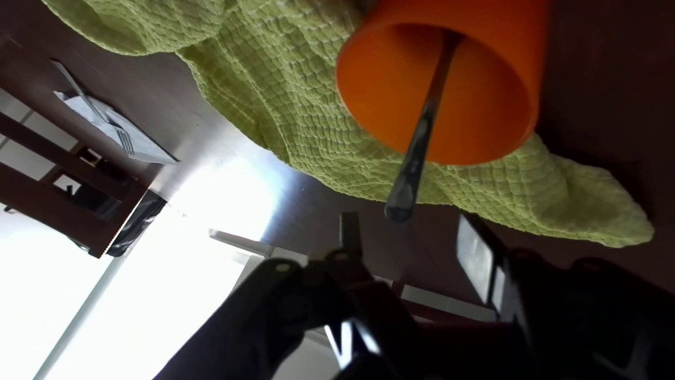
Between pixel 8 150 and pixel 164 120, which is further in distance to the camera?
pixel 8 150

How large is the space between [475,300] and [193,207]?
0.676 meters

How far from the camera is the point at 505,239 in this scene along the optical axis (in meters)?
0.409

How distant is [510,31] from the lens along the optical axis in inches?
4.92

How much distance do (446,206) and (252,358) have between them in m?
0.331

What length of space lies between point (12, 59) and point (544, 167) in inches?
27.51

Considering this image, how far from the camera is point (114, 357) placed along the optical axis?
6.119 ft

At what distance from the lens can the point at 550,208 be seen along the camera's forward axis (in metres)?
0.270

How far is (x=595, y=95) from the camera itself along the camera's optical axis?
21.4 centimetres

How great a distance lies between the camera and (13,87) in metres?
0.685

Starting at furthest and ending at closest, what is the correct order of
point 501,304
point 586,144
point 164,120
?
point 164,120
point 586,144
point 501,304

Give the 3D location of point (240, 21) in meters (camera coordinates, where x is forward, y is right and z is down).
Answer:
(0.273, -0.070, -0.121)

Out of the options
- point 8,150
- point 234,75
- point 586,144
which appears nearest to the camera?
point 586,144

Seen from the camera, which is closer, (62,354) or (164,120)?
(164,120)

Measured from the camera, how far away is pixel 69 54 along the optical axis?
1.484ft

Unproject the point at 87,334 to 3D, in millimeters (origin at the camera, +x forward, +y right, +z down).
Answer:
(1943, -1267, 716)

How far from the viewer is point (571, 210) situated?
0.270 meters

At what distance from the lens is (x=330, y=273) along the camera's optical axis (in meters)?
0.117

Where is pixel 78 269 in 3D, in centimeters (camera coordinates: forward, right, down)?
(197.3, -133.2, 39.3)

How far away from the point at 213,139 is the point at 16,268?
1.890 m

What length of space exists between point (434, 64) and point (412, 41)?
0.052 feet

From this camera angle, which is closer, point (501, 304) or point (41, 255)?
point (501, 304)

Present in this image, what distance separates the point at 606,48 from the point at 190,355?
0.720 ft
